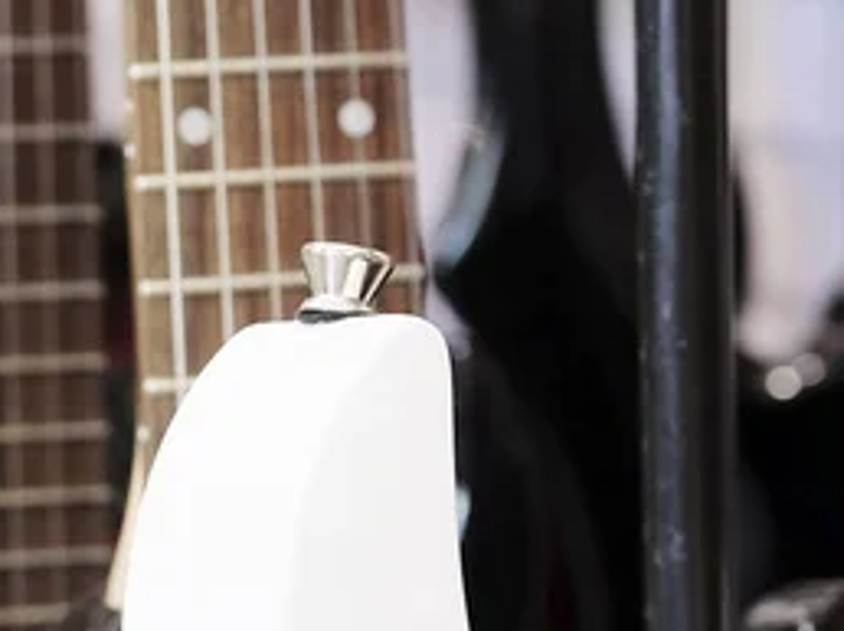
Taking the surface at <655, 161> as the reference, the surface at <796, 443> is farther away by 0.304 metres.
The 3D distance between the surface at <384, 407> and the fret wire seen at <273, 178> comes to 0.180 metres.
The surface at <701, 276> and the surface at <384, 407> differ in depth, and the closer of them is the surface at <384, 407>.
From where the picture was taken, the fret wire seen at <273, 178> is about 0.951 metres away.
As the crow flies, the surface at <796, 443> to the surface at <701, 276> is 0.310 metres.
